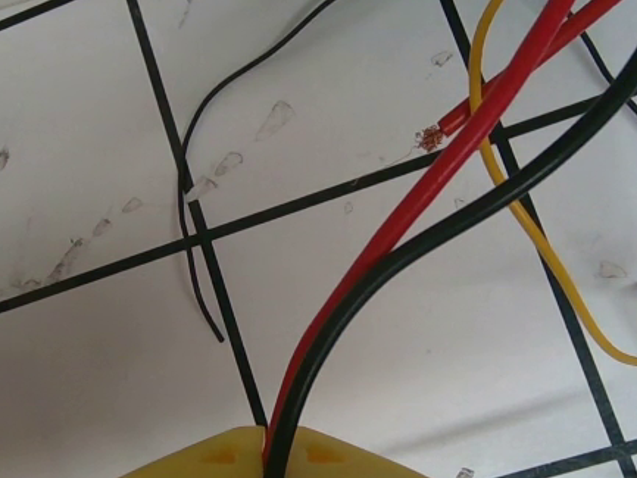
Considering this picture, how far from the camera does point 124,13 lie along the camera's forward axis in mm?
200

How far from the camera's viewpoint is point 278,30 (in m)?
0.197

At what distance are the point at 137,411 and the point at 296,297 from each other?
0.065 m

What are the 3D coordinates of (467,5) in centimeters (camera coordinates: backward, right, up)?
(-19.4, 4.8, 7.6)

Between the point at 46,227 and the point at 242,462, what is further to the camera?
the point at 46,227

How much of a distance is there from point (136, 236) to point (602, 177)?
0.489 ft

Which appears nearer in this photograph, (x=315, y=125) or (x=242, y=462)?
(x=242, y=462)

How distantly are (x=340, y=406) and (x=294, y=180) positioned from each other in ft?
0.242

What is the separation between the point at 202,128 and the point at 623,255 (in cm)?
13.7

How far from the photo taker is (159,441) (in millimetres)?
185

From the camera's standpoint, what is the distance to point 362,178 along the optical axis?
190 millimetres

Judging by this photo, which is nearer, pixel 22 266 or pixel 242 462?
pixel 242 462

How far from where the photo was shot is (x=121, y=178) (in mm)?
195

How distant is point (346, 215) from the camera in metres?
0.189

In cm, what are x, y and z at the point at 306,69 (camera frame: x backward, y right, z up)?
(-19.5, -0.4, 5.6)

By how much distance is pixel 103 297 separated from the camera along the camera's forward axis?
19.1 centimetres

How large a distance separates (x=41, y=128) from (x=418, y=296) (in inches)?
5.59

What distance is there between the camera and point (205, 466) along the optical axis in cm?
7.5

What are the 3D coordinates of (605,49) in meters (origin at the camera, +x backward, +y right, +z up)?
(-0.190, 0.088, 0.059)

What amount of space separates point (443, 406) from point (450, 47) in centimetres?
11.3

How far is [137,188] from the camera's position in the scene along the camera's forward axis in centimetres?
19.4
